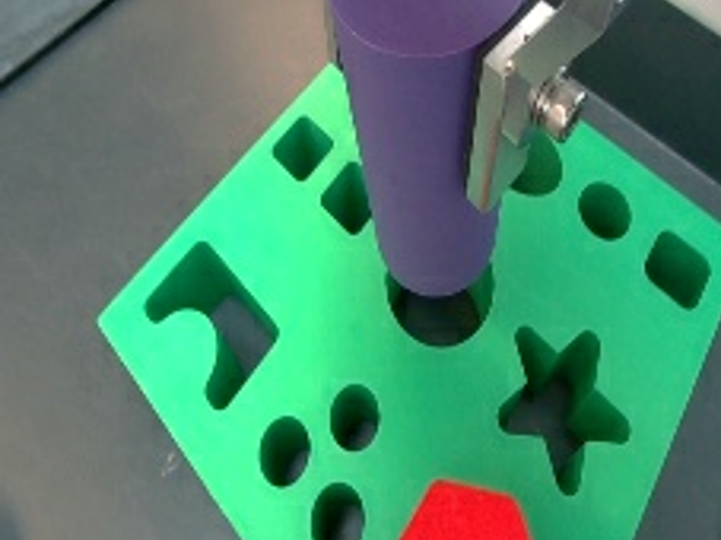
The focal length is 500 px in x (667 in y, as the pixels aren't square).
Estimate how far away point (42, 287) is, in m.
0.301
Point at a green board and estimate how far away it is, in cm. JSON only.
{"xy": [601, 297], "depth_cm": 23.7}
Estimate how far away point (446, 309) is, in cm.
28.5
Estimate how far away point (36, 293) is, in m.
0.300
